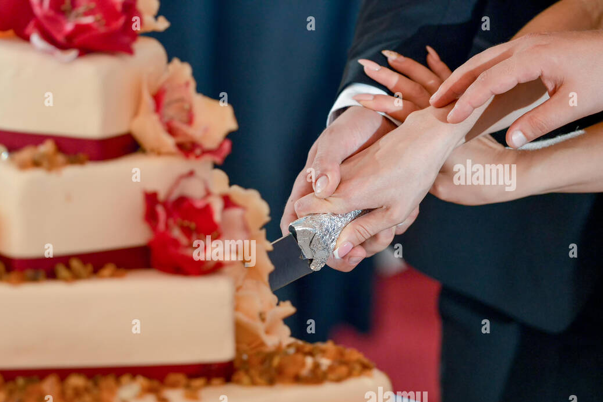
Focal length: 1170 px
Prompt: Pick the farther one: the cake knife at (306, 246) or the red ribbon trim at (62, 373).
Response: The cake knife

Prompt: whats closer to the camera the white shirt cuff at (351, 101) or the top cake tier at (55, 90)
Response: The top cake tier

